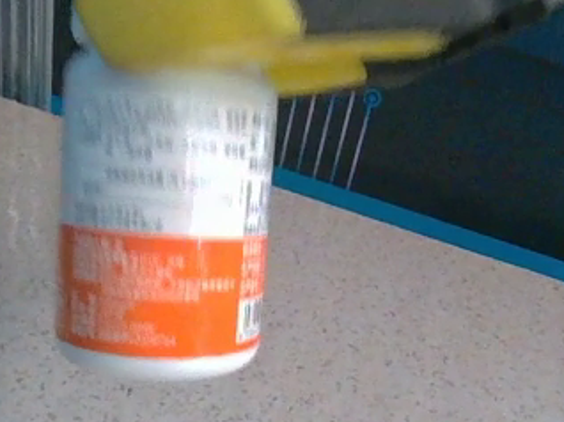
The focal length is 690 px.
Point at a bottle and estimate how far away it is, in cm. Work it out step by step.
Location: (169, 149)
Edges: (150, 380), (172, 70)
Size in the image = sqrt((172 - 150)**2 + (380 - 70)**2) = 311 px
Actual size ~ 5.7 cm
Depth = focal length * actual size / size in the image = 690 * 5.7 / 311 = 12.6 cm
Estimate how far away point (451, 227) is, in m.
0.683
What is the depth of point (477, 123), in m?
0.634
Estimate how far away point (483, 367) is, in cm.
47.5
